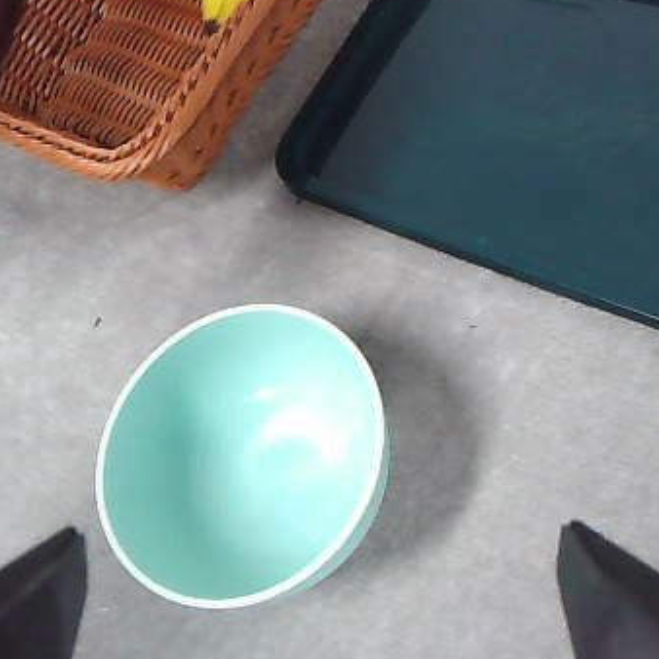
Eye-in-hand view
Say the dark flat tray @ (607, 143) is blown rightward. Does it drift toward the edge or the middle of the image?
[A] the middle [B] the edge
=> [B] the edge
Was the camera aimed too far right to have the basket @ (151, 71) centred?
[A] yes [B] no
=> [A] yes
